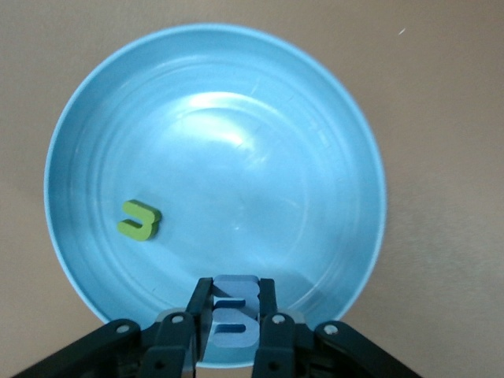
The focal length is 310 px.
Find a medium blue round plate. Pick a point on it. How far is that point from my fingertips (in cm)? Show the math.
Where the fingertips would meet: at (235, 307), depth ~ 16.4 cm
Medium blue round plate: at (236, 103), depth ~ 18.2 cm
Forward = object depth - fingertip depth = 18.2 - 16.4 = 1.8 cm
Right of the fingertips ~ 0.0 cm
Down from the fingertips ~ -11.5 cm
Distance = sqrt(forward**2 + right**2 + down**2) = sqrt(1.8**2 + 0.0**2 + (-11.5)**2) = 11.6 cm
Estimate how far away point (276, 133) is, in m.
0.182
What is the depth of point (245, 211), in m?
0.192
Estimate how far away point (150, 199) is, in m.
0.197
